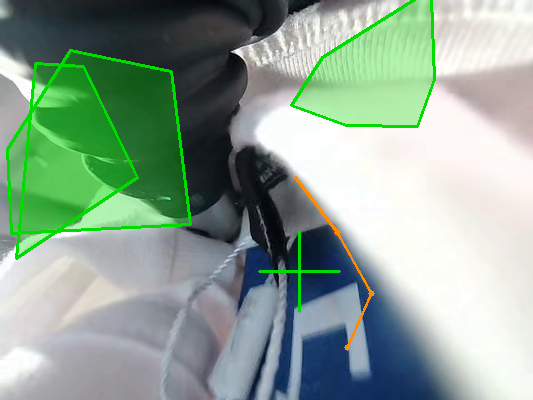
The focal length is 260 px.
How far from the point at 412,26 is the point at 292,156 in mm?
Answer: 40 millimetres
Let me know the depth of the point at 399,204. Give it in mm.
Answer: 62 millimetres
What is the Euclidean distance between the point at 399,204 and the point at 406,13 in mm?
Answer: 46 millimetres
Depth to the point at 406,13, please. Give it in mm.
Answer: 62 millimetres
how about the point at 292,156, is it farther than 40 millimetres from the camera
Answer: Yep
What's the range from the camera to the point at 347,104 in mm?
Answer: 73 millimetres
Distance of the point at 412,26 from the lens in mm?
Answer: 61 millimetres
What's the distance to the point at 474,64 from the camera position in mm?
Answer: 62 millimetres
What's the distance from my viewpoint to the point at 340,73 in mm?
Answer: 74 millimetres
